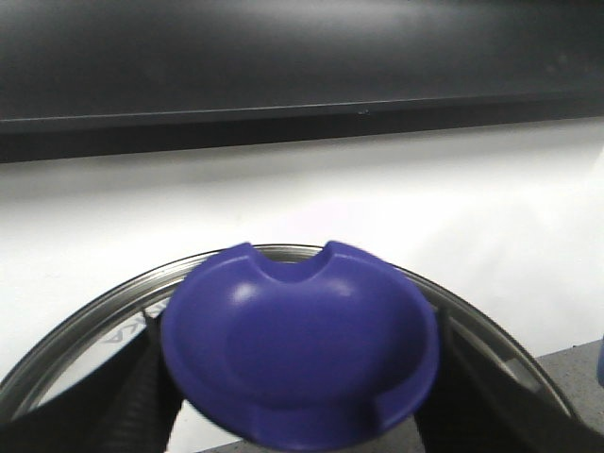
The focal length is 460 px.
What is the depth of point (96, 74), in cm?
23.4
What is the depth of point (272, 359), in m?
0.109
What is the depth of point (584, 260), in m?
0.501
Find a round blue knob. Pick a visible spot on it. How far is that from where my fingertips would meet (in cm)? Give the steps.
Where the fingertips would meet: at (300, 340), depth ≈ 11.6 cm
Round blue knob: at (311, 354), depth ≈ 11.1 cm
Forward = object depth - fingertip depth = 11.1 - 11.6 = -0.5 cm
Right of the fingertips ≈ 0.3 cm
Down from the fingertips ≈ 0.2 cm
Straight-line distance = √(forward² + right² + down²) = √((-0.5)² + 0.3² + 0.2²) = 0.6 cm
